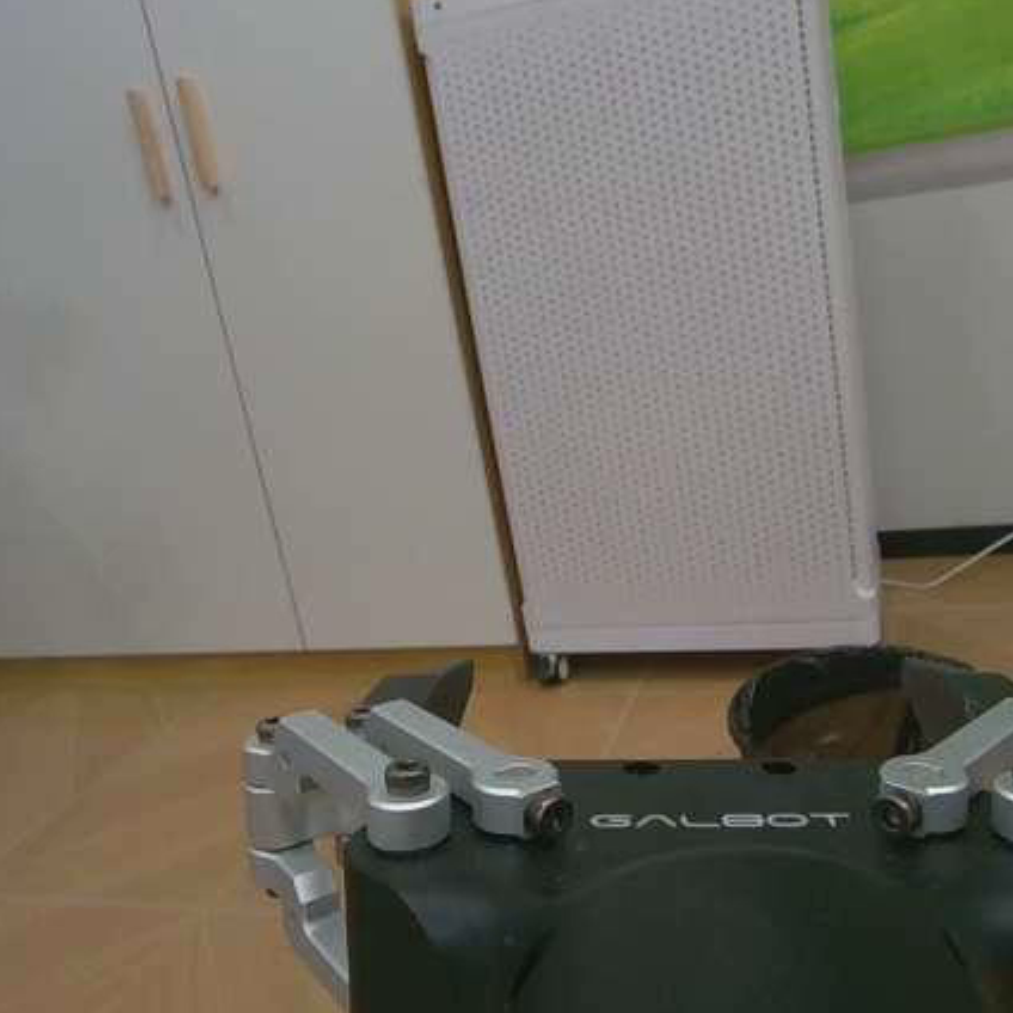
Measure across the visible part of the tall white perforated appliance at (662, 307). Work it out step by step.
Actual size ≈ 54.6 cm
Endpoints: (476, 342), (850, 273)
Size in the image = √((850 − 476)² + (342 − 273)²) = 380 px
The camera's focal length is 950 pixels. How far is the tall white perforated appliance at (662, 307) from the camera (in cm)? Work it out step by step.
Distance from the camera = focal length × actual size ÷ size in the image = 950 × 54.6 ÷ 380 = 136.5 cm
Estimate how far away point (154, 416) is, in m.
1.556
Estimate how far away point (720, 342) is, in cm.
131.6
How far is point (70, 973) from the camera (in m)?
1.036
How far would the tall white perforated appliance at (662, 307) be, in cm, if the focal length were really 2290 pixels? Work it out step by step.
Distance from the camera = focal length × actual size ÷ size in the image = 2290 × 54.6 ÷ 380 = 329.0 cm
